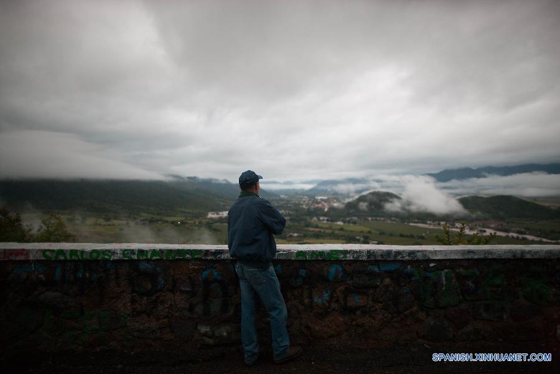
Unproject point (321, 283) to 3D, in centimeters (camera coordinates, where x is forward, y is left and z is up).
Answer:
(299, -49, -114)

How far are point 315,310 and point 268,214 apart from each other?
1.34 m

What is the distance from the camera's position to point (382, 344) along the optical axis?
2.95 m

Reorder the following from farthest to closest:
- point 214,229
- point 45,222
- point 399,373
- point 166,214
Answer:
point 166,214 → point 214,229 → point 45,222 → point 399,373

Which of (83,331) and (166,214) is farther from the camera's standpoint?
(166,214)

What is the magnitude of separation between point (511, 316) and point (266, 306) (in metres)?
2.90

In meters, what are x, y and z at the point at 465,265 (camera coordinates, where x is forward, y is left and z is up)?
(2.95, -2.18, -0.92)

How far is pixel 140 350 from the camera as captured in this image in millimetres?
2881

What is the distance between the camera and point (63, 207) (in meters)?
63.6

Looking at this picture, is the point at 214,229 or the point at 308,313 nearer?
the point at 308,313

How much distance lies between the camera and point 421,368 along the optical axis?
262cm

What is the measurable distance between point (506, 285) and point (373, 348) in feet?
5.72

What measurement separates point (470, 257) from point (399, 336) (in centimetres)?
124

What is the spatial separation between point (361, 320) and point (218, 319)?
5.56 feet

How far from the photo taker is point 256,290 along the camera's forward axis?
2.64m

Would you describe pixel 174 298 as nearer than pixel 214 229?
Yes

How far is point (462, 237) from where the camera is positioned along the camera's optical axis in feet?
21.8

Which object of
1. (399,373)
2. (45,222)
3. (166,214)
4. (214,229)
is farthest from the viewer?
(166,214)

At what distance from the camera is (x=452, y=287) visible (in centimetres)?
294

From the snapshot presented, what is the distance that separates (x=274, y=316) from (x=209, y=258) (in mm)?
976

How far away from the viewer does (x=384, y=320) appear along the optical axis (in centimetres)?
298

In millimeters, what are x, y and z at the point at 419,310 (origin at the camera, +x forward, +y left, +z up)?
(2979, -1645, -1461)

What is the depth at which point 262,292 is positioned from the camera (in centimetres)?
264
